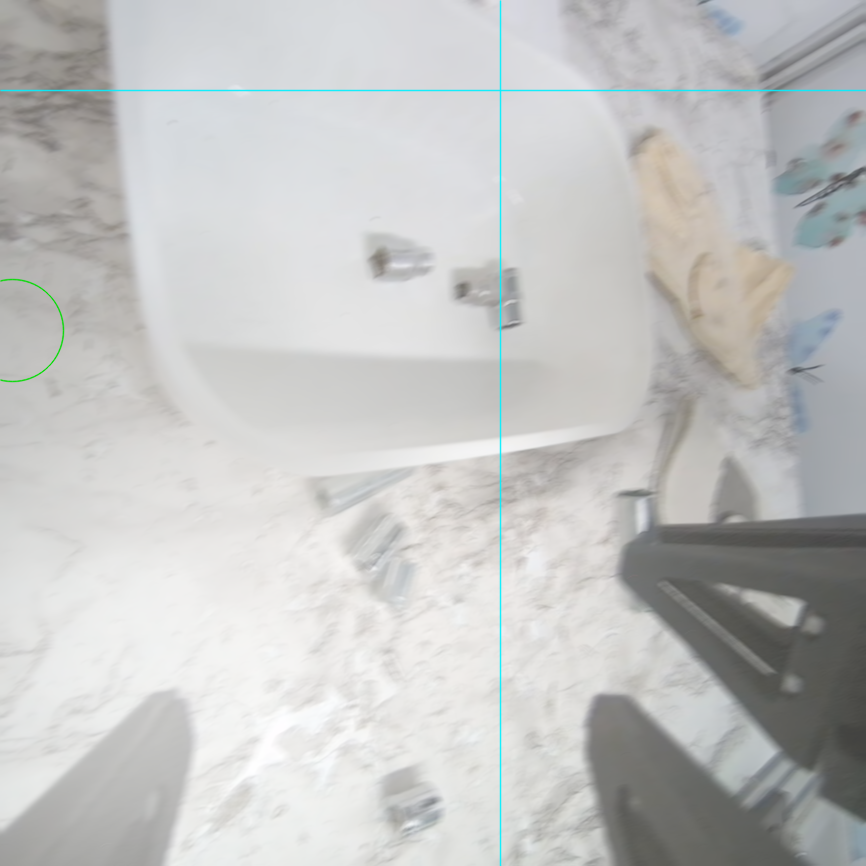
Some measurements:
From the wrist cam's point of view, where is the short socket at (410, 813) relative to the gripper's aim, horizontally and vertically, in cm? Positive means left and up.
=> -1.0, -14.4
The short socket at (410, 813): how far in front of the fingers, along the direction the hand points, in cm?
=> 5.8
